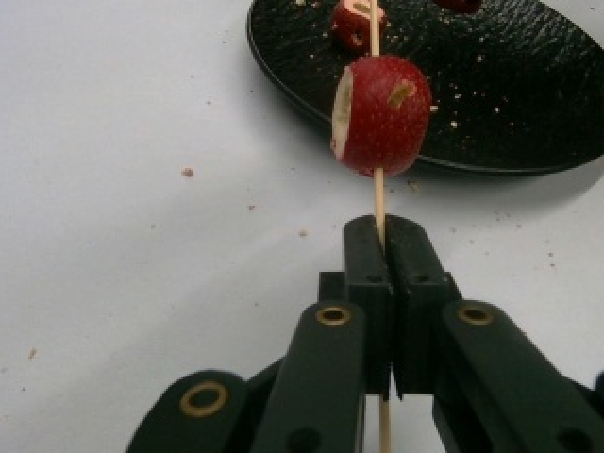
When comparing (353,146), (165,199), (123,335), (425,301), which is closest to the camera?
(425,301)

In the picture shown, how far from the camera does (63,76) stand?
21.0cm

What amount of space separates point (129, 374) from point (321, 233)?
0.264ft

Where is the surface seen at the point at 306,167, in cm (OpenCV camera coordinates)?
(0.3, -2.6, 18.3)

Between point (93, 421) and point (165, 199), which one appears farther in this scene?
point (165, 199)

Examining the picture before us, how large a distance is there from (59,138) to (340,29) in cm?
14.5

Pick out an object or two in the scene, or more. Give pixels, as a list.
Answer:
- thin wooden skewer (378, 195)

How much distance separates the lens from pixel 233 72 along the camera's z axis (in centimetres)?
22.2

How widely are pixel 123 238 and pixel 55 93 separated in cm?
9.6

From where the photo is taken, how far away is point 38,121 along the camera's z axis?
18.9cm

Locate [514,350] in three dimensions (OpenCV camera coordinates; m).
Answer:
(0.032, 0.019, 0.058)

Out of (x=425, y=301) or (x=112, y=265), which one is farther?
(x=112, y=265)

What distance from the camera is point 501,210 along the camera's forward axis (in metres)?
0.175

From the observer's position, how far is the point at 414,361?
77mm

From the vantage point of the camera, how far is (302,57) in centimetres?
20.9

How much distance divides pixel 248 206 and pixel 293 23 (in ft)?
0.396

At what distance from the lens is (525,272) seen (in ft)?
0.511

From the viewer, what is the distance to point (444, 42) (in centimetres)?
24.5
